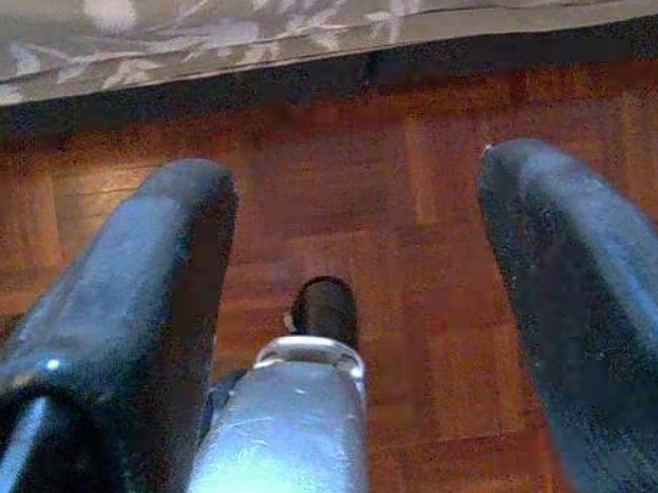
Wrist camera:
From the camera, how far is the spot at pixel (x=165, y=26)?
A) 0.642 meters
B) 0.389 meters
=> B
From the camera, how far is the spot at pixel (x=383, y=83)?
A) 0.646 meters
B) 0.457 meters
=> A
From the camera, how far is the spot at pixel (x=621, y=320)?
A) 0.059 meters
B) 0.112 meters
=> A
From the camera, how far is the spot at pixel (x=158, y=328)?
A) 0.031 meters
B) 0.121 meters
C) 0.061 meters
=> C
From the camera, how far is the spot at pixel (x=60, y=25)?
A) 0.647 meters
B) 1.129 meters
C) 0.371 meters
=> C
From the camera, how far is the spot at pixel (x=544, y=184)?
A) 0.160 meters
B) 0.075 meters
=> B
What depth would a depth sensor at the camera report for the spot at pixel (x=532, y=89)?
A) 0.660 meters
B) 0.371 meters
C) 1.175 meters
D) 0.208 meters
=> A
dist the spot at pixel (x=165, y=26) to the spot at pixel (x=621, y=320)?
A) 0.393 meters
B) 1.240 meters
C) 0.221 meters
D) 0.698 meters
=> A
